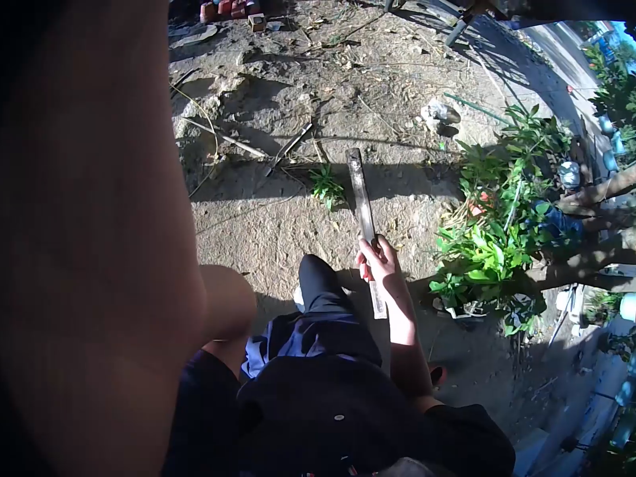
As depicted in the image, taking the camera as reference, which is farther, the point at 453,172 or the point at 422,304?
the point at 453,172

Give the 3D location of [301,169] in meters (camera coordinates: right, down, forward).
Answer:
(-0.107, -0.431, 1.506)

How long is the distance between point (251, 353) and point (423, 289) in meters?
1.271

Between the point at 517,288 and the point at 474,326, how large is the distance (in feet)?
2.001

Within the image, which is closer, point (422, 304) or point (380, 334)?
point (380, 334)

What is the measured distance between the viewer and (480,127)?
157.0cm

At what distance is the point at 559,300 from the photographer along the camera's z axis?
157.9 cm

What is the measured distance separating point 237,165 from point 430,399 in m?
1.533

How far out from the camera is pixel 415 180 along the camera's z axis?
1566mm

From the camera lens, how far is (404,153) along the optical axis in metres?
1.588

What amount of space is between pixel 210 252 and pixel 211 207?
271mm

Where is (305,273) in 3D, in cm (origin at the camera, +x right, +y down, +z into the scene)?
(-4.3, 12.1, 84.6)

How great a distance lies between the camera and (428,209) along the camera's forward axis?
154.0cm

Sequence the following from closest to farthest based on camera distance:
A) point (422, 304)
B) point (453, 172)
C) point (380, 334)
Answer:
point (380, 334)
point (422, 304)
point (453, 172)

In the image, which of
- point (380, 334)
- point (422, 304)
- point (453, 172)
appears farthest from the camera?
point (453, 172)

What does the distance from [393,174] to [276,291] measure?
1.073 m

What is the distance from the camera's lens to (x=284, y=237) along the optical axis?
4.863 feet

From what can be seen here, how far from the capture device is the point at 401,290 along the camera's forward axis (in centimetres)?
43.1

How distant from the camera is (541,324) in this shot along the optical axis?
5.138ft

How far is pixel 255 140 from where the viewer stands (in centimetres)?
148.1

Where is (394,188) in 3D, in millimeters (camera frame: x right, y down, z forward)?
(498, -331, 1539)

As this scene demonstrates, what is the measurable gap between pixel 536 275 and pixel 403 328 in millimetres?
1058
